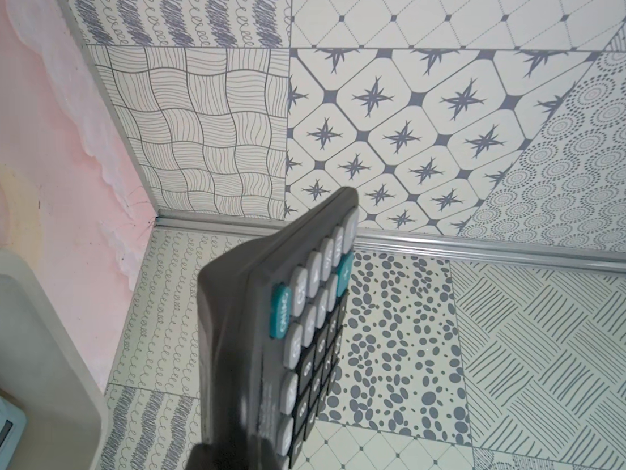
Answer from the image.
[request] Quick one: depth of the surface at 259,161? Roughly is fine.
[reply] 66 centimeters.
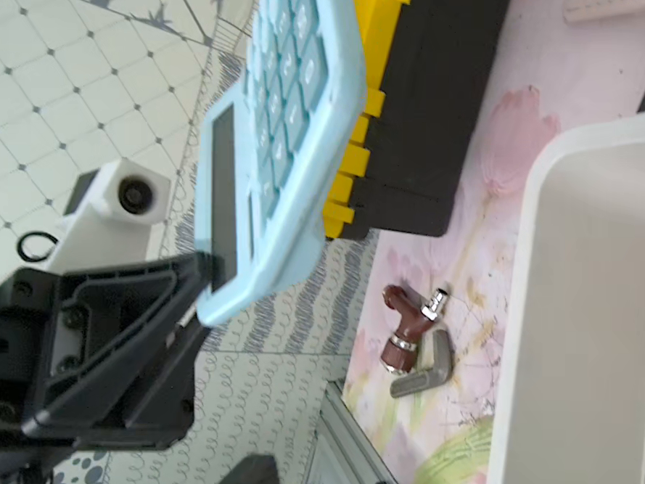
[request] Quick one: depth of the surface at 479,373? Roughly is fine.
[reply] 46 centimeters.
